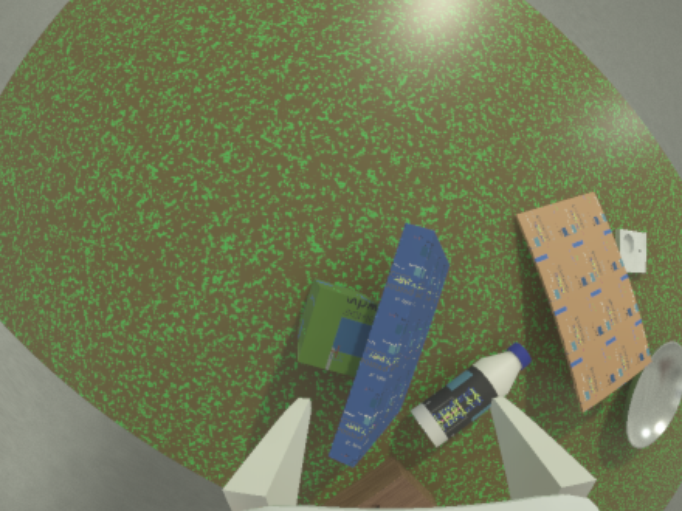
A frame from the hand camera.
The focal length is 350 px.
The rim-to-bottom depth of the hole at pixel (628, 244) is 0.3 inches.
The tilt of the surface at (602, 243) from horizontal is 15 degrees.
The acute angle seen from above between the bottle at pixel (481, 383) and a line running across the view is 33 degrees.
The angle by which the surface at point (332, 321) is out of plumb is 90 degrees.
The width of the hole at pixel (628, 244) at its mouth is 1.2 inches.
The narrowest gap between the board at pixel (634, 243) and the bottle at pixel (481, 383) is 8.3 inches.
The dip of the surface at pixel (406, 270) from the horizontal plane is 29 degrees.
